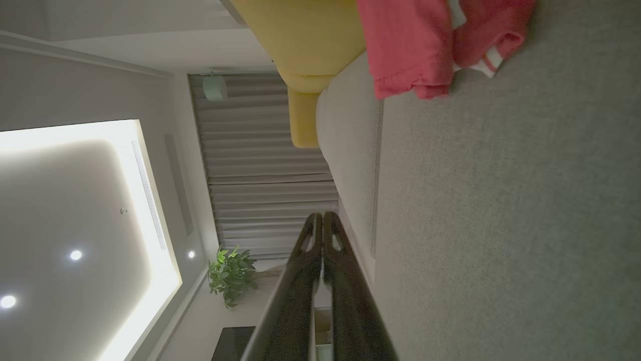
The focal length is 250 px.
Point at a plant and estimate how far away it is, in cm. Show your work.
Position in the image: (232, 269)
Endpoints: (209, 280), (252, 275)
Size in the image = √((252 - 209)² + (280 - 275)²) = 43 px
Real size ≈ 58.0 cm
Depth = focal length × real size / size in the image = 250 × 58.0 / 43 = 337.2 cm
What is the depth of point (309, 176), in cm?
383.6
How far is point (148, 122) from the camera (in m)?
2.847
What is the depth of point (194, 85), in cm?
331.4
